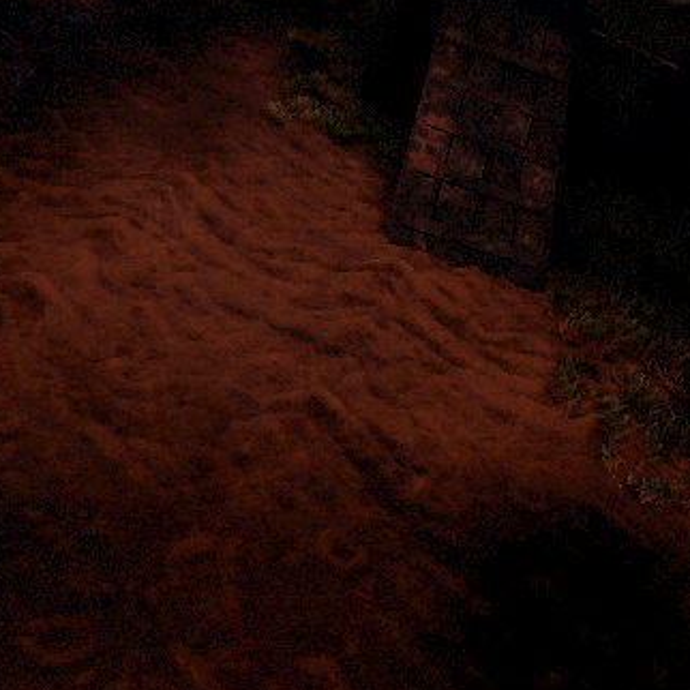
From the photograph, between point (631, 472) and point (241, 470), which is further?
point (631, 472)

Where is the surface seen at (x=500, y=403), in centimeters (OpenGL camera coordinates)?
(82, -32, -350)

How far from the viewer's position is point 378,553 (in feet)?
8.54

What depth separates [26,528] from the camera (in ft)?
7.89

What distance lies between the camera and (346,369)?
3445 mm

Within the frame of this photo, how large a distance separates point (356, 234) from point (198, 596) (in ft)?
8.94

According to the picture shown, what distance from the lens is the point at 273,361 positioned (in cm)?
336

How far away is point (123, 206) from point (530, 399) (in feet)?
8.12

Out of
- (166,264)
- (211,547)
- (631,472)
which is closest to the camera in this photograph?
(211,547)

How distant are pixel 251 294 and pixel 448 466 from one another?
1.42 m

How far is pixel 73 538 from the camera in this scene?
2.39m

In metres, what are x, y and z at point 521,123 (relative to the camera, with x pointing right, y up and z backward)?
(1.33, 1.59, -5.27)

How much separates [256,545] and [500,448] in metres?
1.31

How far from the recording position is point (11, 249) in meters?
3.58

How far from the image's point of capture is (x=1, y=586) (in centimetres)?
222

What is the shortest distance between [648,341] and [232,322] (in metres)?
2.51

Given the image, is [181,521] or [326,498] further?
[326,498]

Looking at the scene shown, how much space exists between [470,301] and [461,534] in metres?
1.82

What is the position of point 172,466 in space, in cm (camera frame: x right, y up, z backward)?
(-66, -49, -274)

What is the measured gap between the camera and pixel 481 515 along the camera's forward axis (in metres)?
2.87

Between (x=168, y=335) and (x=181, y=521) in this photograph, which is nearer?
(x=181, y=521)

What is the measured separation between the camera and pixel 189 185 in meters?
4.48

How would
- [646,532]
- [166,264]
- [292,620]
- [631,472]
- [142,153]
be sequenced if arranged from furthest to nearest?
[142,153] > [166,264] > [631,472] > [646,532] > [292,620]
